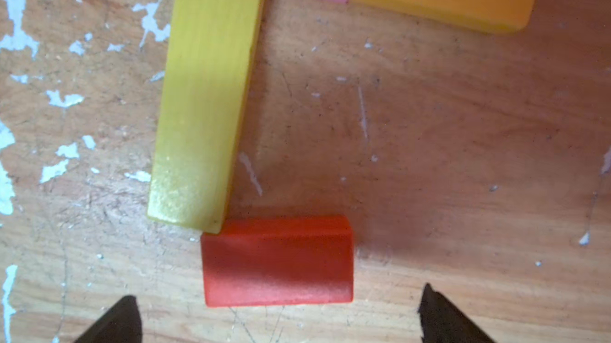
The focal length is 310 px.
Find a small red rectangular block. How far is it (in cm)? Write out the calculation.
Location: (270, 261)
Edge pixels: (203, 264), (353, 259)
Span in the image = sqrt((353 - 203)^2 + (264 - 259)^2) = 150 px
True span ≈ 5.7 cm
Distance = focal length * true span / span in the image = 310 * 5.7 / 150 = 11.8 cm
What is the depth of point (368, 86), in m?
0.13
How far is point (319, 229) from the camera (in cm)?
12.0
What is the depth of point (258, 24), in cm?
11.2
